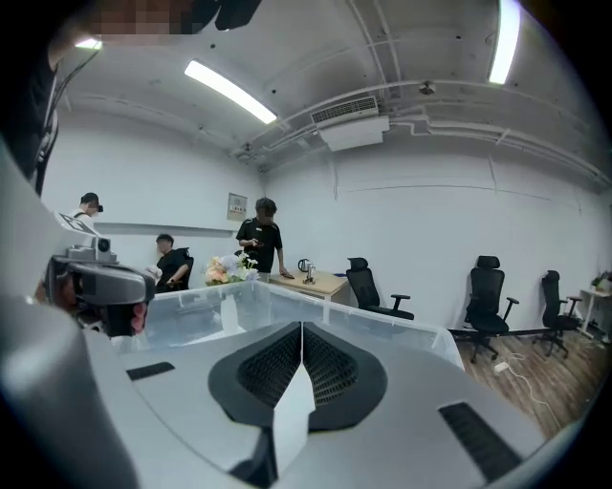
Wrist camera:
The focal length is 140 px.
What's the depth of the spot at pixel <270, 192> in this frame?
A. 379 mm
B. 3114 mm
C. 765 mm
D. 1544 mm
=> B.
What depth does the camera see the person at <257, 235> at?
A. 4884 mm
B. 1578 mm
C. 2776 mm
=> B.
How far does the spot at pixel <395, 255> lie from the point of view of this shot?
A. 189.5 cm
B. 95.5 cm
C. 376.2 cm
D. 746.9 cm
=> A.
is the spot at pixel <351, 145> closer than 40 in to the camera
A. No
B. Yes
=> A.
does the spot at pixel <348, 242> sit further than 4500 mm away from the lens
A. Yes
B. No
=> B.
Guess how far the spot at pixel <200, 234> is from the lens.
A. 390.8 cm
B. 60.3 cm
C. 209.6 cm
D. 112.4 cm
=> C.
